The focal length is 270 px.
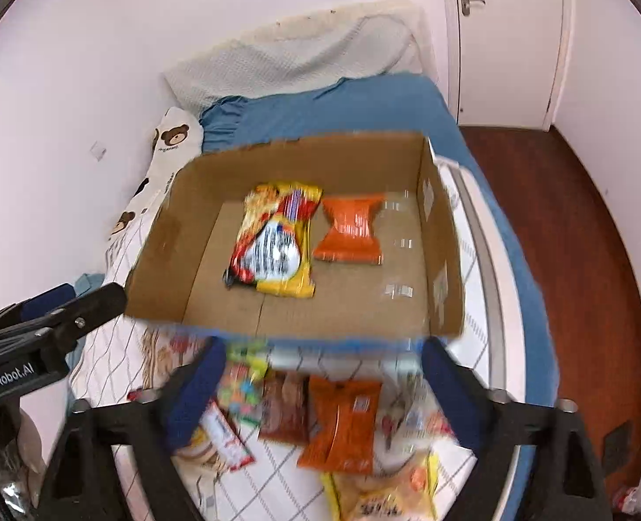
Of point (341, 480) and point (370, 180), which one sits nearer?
point (341, 480)

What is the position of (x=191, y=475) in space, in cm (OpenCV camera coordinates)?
(-17.7, 29.1, 24.8)

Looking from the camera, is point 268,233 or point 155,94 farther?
point 155,94

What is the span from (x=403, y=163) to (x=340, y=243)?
0.131m

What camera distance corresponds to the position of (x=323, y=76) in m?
1.196

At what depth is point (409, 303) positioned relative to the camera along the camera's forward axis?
11.20 inches

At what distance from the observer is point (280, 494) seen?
213 mm

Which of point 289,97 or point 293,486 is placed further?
point 289,97

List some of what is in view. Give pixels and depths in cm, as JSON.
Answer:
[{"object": "orange packet", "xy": [351, 231], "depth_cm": 31.6}, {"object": "yellow-red noodle packet", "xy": [277, 239], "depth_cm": 32.0}, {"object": "open cardboard box", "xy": [167, 248], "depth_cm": 29.5}]

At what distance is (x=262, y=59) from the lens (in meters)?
1.111

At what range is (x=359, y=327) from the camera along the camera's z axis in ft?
0.927

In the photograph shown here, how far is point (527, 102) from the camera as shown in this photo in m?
1.199

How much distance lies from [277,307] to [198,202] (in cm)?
18.7

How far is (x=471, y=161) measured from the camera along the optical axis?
2.574 ft

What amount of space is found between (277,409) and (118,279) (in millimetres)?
424

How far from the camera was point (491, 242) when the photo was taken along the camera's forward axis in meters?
0.294

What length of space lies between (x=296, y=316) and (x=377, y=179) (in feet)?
0.670

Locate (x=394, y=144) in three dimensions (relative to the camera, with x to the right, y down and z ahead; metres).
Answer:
(0.088, -0.139, 0.295)
